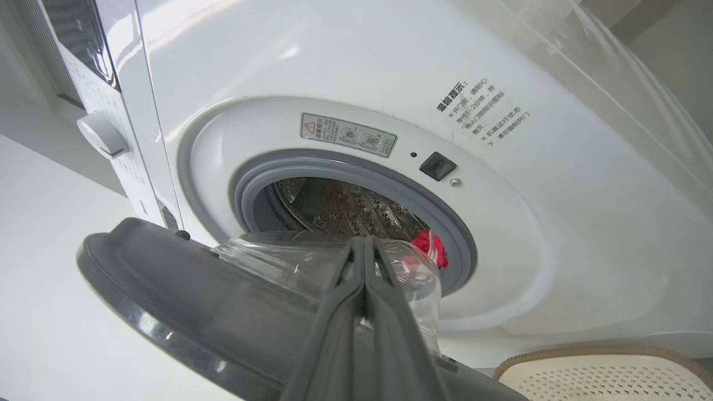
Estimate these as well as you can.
From where the picture was taken, the basket at (601, 373) is about 357 mm away.
In camera coordinates, the white washing machine at (345, 73) has a depth of 165 mm.
The surface at (162, 120) appears at a camera distance of 252 mm.
As far as I can tell, the surface at (309, 32) is 152 mm from the camera.
Between the surface at (421, 27) and the surface at (157, 26), the nearer to the camera turns out to be the surface at (421, 27).
From the viewpoint of this photo, the surface at (357, 99) is 177 mm away.
Looking through the camera, the surface at (351, 108) is about 201 mm away.
From where the picture was taken, the surface at (627, 226) is about 188 mm away.
